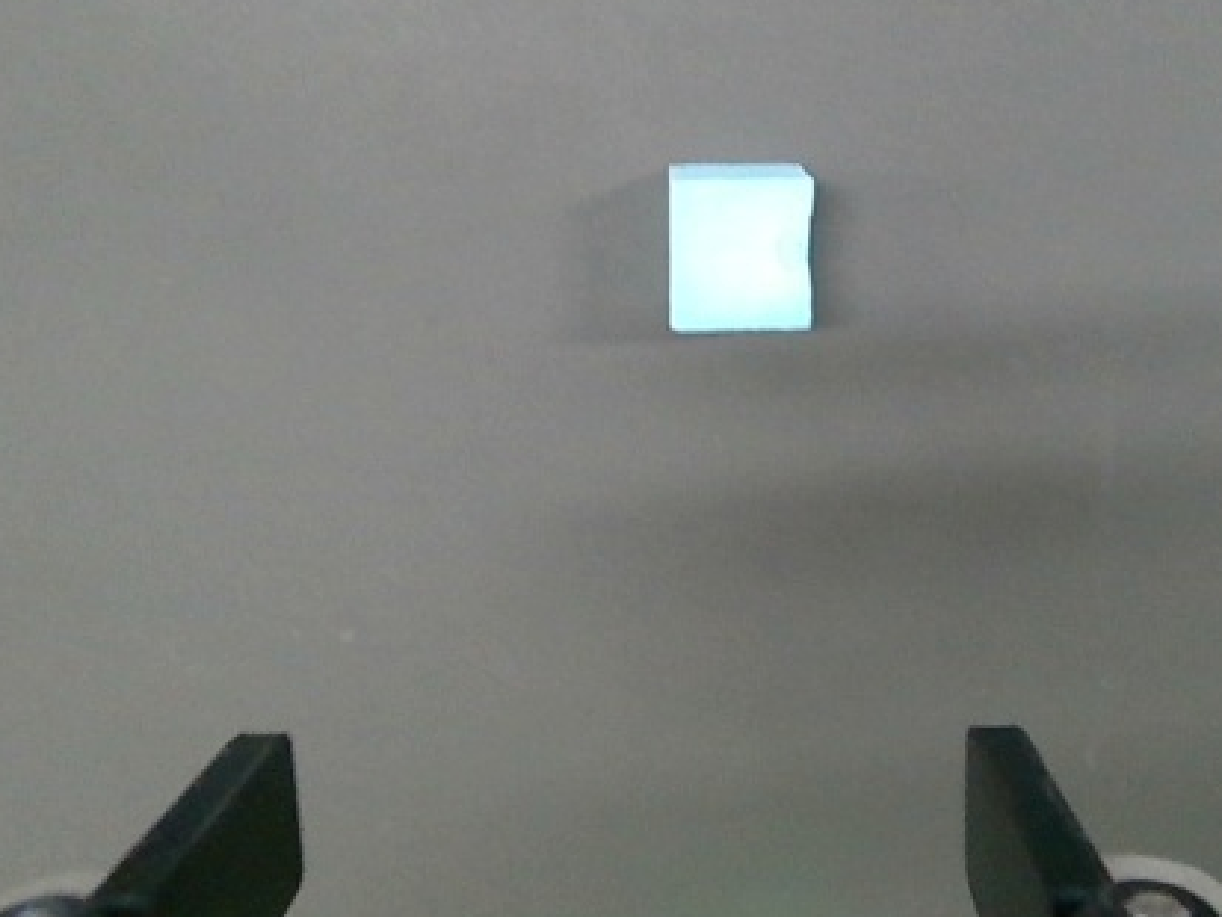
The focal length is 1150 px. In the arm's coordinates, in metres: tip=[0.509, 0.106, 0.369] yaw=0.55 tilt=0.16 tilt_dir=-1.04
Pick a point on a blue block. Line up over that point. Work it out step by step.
Blue block: pixel (735, 217)
Spot straight below the gripper: (685, 309)
Error right in the picture ~ 0.023 m
Error up in the picture ~ 0.048 m
Picture right, in the arm's axes = (cos(yaw), sin(yaw)) = (cos(0.55), sin(0.55)) = (0.853, 0.523)
Picture up, in the arm's axes = (-sin(yaw), cos(yaw)) = (-0.523, 0.853)
Move = error right * picture right + error up * picture up = 0.023 * (0.853, 0.523) + 0.048 * (-0.523, 0.853) = (-0.005, 0.053) m
Target = tip + move = (0.509, 0.106) + (-0.005, 0.053) = (0.504, 0.159) m
Length of the move = sqrt((-0.005)**2 + 0.053**2) = 0.053 m
Already lined up (within 0.02 m)? 0.053 >= 0.02, so no
